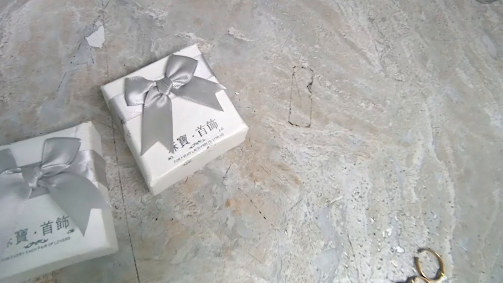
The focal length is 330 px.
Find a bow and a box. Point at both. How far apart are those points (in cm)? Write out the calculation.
Bow: at (148, 93), depth: about 21.8 cm
Box: at (209, 131), depth: about 21.5 cm
Gap in the image plane: about 4.8 cm
Depth gap = 21.8 - 21.5 = 0.3 cm
Straight-line distance = sqrt(gap in the image plane^2 + depth gap^2) = sqrt(4.8^2 + 0.3^2) = 4.8 cm
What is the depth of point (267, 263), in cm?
22.2
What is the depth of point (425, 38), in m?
0.32
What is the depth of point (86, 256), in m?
0.19
